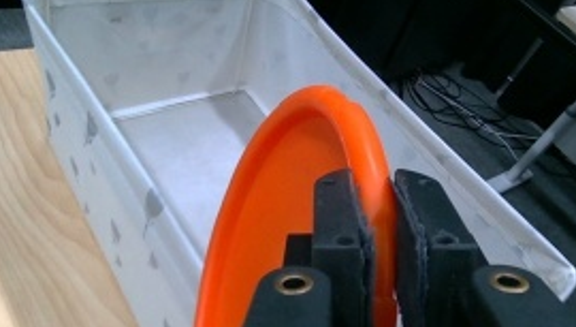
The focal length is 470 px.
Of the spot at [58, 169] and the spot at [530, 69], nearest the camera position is the spot at [58, 169].
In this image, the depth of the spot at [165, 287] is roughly 0.33 m.
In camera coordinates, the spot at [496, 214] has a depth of 0.42 m.
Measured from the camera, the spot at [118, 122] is 0.59 m away.
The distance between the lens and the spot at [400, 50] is 1.85 m.
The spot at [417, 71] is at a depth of 2.03 m.
